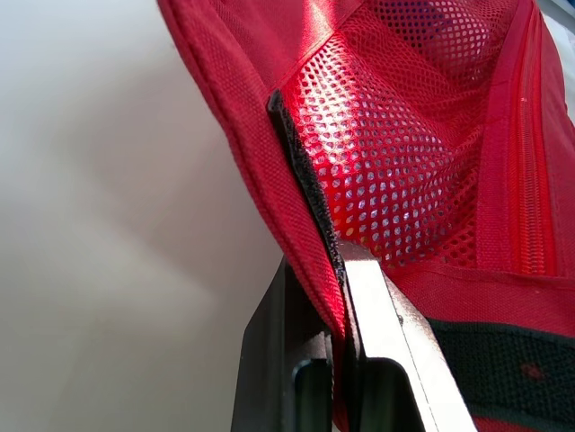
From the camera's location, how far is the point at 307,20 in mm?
132

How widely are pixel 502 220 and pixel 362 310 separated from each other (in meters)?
0.086

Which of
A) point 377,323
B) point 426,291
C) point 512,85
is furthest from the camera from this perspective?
point 512,85

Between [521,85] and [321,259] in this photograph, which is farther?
[521,85]

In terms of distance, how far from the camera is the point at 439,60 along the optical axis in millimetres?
173

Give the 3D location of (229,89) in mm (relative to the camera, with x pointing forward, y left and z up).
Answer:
(61, 10, 22)

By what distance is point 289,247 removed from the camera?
2.38 inches

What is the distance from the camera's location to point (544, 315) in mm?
99

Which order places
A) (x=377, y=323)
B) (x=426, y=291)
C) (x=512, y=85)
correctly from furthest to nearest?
(x=512, y=85) > (x=426, y=291) > (x=377, y=323)

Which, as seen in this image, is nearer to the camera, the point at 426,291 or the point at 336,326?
the point at 336,326

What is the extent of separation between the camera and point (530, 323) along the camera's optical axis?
9.5 cm

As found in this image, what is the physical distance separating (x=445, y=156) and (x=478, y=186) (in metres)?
0.017

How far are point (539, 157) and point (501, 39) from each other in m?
0.090

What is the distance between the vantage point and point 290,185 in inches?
2.50

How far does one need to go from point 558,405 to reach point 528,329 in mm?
17

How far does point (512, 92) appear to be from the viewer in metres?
0.168

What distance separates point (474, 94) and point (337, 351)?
0.521 ft

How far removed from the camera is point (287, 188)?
6.3 cm

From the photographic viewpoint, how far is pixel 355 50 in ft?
0.485

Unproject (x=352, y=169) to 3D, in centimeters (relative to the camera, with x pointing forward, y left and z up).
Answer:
(10.8, -1.9, 1.4)

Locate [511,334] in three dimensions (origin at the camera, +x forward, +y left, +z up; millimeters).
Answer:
(86, -55, -29)

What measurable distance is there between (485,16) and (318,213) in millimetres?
196

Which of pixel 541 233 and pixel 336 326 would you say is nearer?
pixel 336 326
